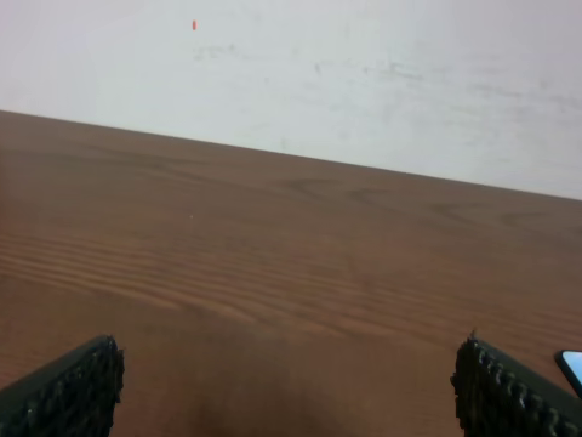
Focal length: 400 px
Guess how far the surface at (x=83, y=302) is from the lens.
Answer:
31.9 centimetres.
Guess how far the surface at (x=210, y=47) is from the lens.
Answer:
55.1 centimetres.
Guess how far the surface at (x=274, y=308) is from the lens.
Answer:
34.0 centimetres.
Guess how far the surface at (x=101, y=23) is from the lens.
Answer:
55.0 centimetres.
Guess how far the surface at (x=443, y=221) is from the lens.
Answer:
50.1 centimetres.
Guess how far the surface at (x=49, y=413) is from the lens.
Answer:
6.9 centimetres.
